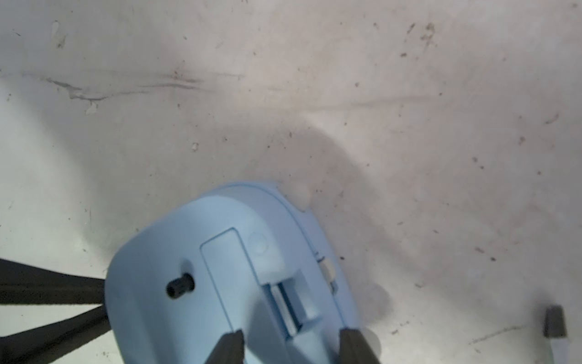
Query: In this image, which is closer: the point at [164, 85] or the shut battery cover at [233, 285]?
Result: the shut battery cover at [233, 285]
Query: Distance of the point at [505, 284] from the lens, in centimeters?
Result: approx. 11.0 cm
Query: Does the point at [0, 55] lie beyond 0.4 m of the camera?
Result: no
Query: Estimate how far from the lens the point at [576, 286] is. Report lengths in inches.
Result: approx. 4.1 in
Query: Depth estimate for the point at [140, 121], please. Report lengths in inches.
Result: approx. 6.5 in
